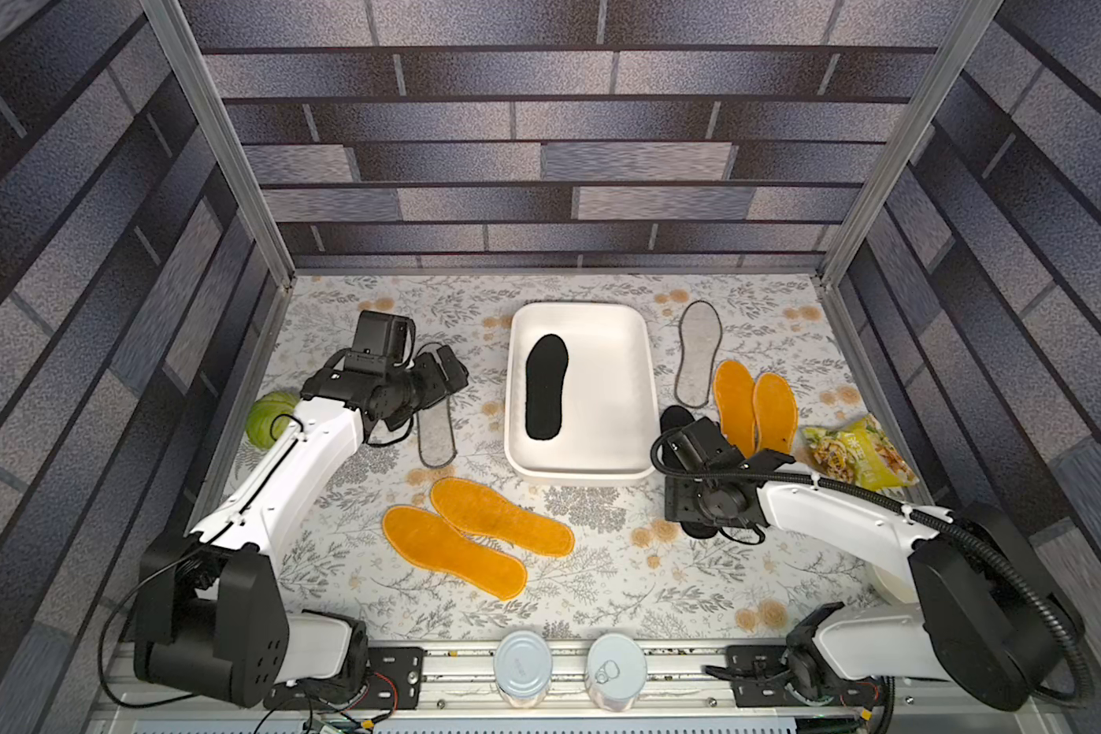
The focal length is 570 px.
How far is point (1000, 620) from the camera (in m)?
0.43
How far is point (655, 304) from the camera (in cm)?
118.2
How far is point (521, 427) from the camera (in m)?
0.99
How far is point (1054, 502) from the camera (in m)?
0.74
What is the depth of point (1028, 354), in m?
0.78
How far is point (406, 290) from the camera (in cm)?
120.2
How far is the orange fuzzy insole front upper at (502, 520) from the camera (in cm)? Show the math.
Opposite edges: (431, 493), (572, 547)
Actual span ≈ 23.8 cm
Span in pixels = √((572 − 431)² + (547 − 493)²) = 151 px
Distance from the camera = focal length × actual span ÷ span in pixels = 570 × 23.8 ÷ 151 = 89.8 cm
